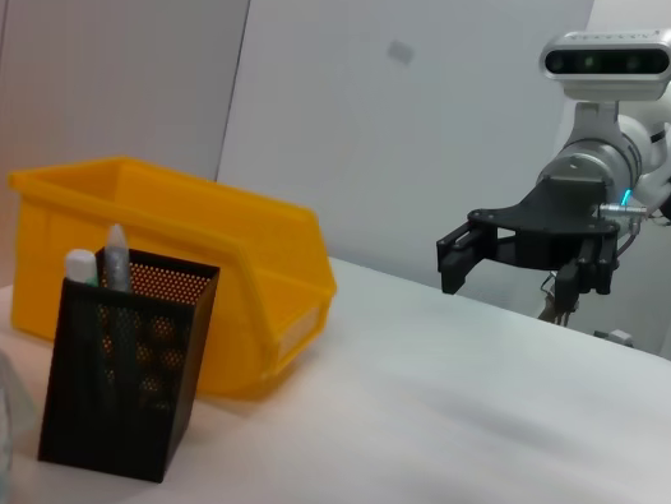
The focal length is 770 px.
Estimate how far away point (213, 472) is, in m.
0.467
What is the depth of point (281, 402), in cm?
57.0
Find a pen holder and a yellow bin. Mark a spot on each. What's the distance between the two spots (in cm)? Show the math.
Pen holder: pixel (114, 365), depth ≈ 42.7 cm
Yellow bin: pixel (232, 318), depth ≈ 52.8 cm
Difference across the image ≈ 4.5 cm
Depth difference = 52.8 - 42.7 = 10.1 cm
Straight-line distance = √(difference across the image² + depth difference²) = √(4.5² + 10.1²) = 11.1 cm
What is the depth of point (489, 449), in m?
0.572
